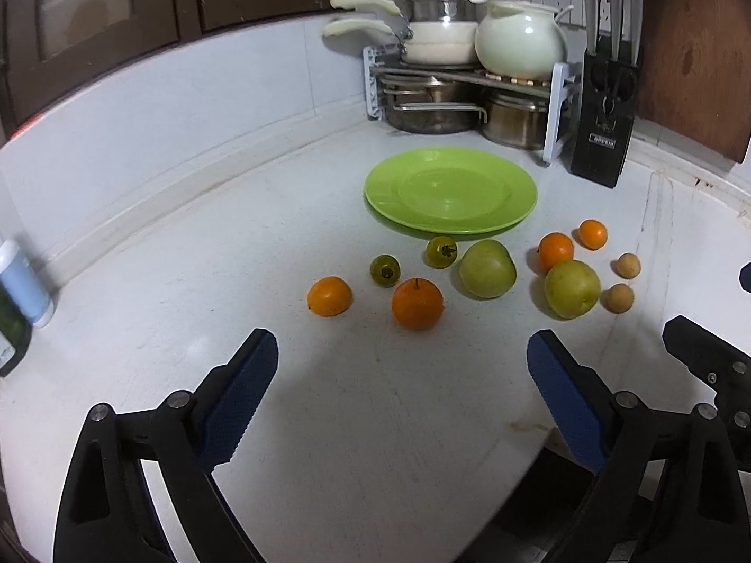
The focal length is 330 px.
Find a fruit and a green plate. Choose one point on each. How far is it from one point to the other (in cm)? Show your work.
Fruit: at (486, 268), depth ~ 25.5 cm
Green plate: at (427, 189), depth ~ 42.2 cm
Offset across the image ~ 9.6 cm
Depth offset = 42.2 - 25.5 = 16.7 cm
Distance = sqrt(offset across the image**2 + depth offset**2) = sqrt(9.6**2 + 16.7**2) = 19.3 cm
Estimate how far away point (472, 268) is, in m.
0.261
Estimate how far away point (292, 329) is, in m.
0.261
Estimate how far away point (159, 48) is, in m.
0.355
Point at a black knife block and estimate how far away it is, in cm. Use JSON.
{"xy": [610, 84], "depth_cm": 34.1}
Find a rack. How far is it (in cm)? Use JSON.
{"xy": [380, 57], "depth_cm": 60.0}
